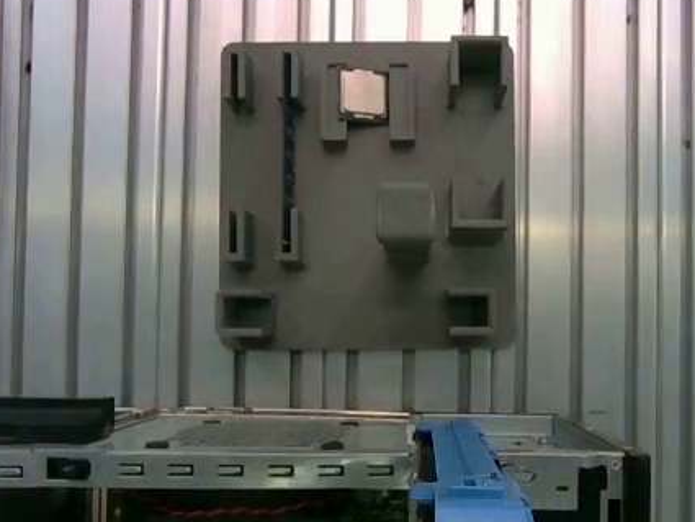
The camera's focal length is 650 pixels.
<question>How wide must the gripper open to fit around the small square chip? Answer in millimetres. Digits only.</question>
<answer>31</answer>
